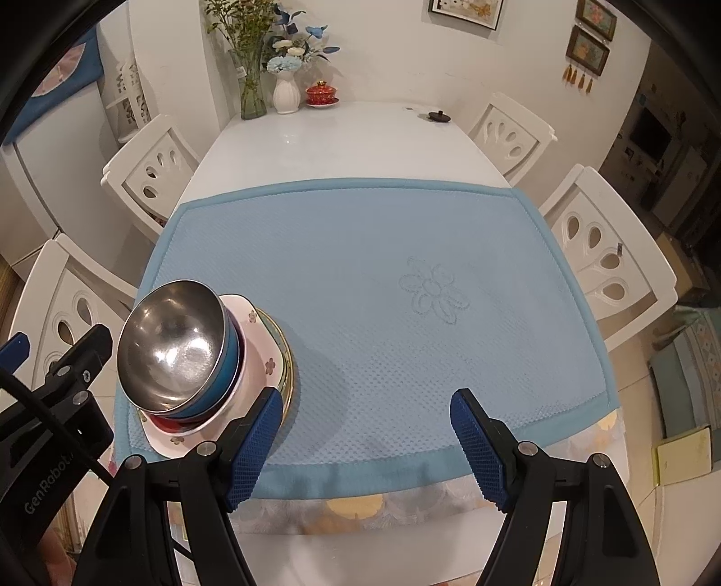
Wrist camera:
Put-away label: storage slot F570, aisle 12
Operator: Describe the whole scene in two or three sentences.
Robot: A white dining table with white chairs around it is partly covered by a light blue mat, with stacked bowls and plates on its left side. Vases of flowers and a small red lidded pot stand at the far end, and framed pictures hang on the wall. Black gripper jaws with blue pads reach in from the bottom of the view.
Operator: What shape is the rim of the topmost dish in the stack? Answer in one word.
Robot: Round
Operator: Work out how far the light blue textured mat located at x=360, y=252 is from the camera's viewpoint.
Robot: That's 15.3 inches.
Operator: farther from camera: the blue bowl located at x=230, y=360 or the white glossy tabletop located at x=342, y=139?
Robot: The white glossy tabletop is more distant.
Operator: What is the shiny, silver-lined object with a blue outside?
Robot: It is a metal bowl.
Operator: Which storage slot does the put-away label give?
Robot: Slot F570
